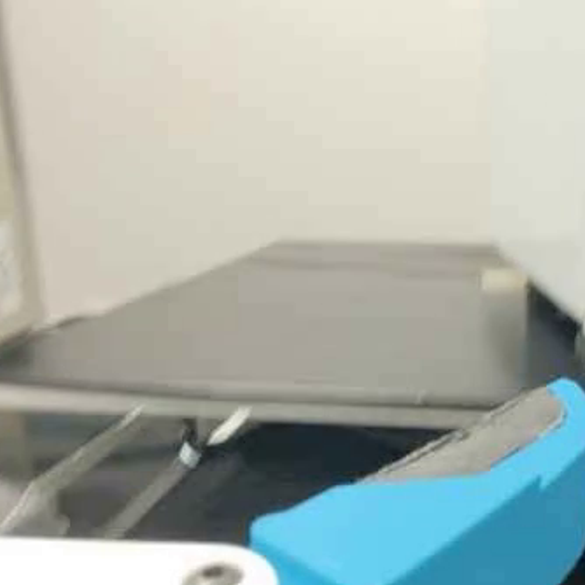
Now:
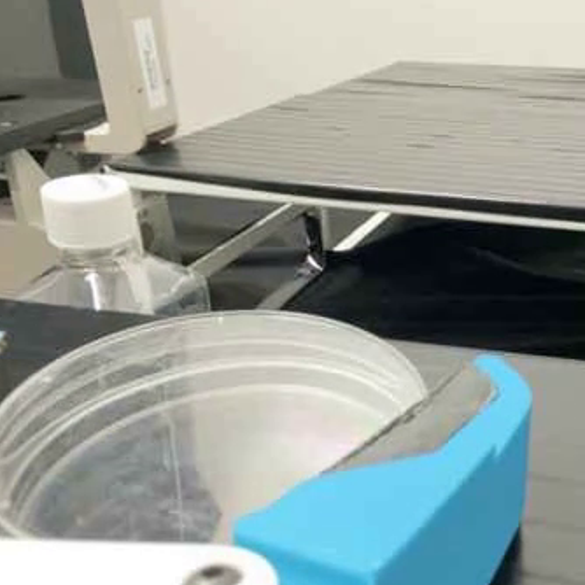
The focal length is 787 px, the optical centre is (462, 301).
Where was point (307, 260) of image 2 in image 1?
[182, 452]
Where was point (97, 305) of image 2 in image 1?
out of view
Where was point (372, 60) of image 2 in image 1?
[250, 238]
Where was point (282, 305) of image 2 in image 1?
[150, 506]
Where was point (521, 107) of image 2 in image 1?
[398, 287]
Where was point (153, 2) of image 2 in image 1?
[9, 205]
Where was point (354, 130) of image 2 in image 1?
[227, 320]
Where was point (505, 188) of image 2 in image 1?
[382, 379]
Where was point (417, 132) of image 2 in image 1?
[293, 319]
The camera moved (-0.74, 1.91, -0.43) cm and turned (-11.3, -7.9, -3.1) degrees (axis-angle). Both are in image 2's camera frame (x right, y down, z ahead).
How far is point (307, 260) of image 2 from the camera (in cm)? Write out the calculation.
Same point in image 1: (182, 452)
Lens distortion: small
With the camera's turn undone = (182, 452) rotated by (11.3, 7.9, 3.1) degrees = (300, 280)
Parallax in y = 280 - 260 = 20 px
Pixels from centre = 280 - 301 = -21 px
Depth = (focal length · move down - pixels from centre · move ahead) / parallax = (787 · 1.91 - (-21) · (-0.43)) / 20 = (1503.17 - 9.03) / 20 = 1494.14 / 20 = 74.7 cm
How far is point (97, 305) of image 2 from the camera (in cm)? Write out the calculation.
Same point in image 1: out of view, so can't triangulate
Estimated depth ≈ 38.8 cm
